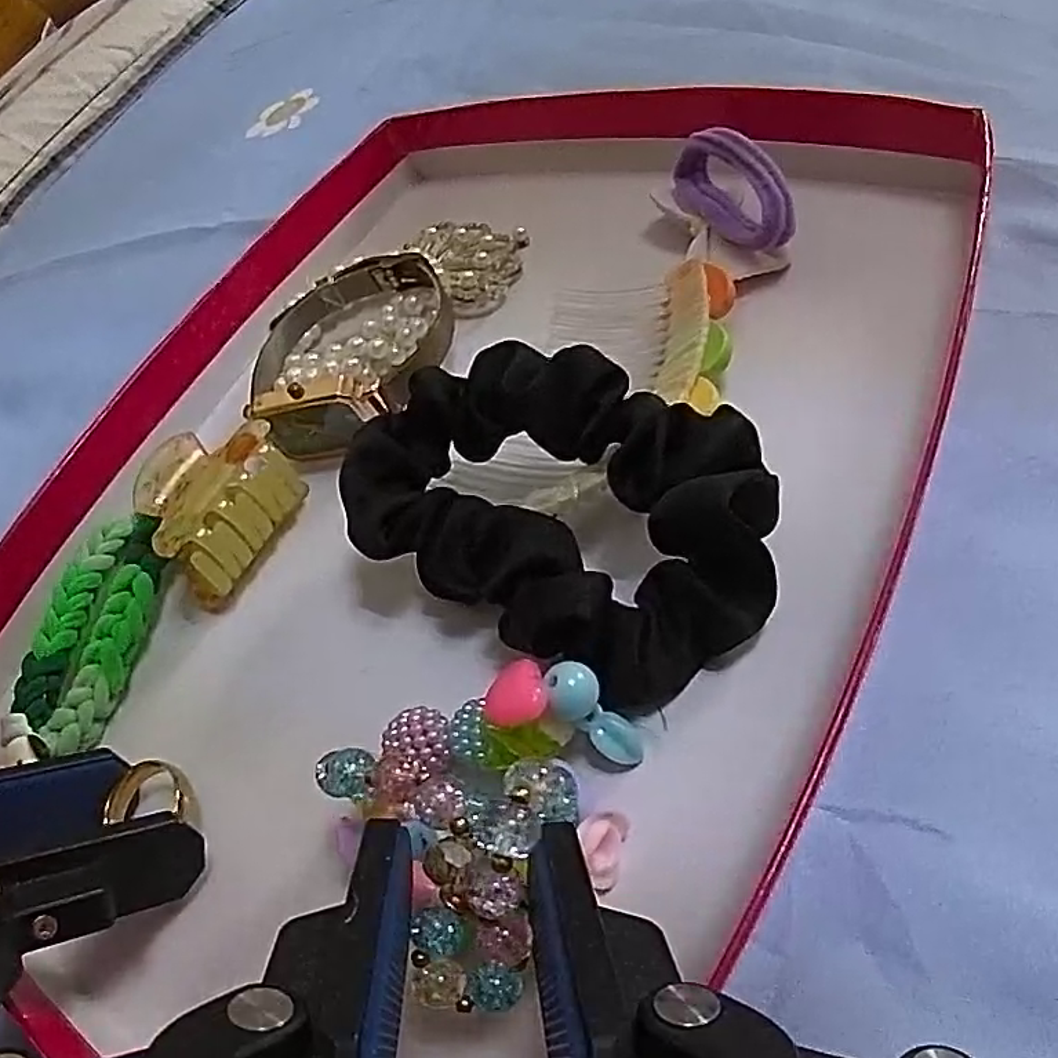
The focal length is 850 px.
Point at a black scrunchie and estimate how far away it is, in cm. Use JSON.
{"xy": [683, 468], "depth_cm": 13.8}
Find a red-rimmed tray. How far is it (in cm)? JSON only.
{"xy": [843, 349], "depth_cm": 17.0}
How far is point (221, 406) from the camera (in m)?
0.25
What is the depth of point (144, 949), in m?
0.16
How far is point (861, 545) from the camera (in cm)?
14.5
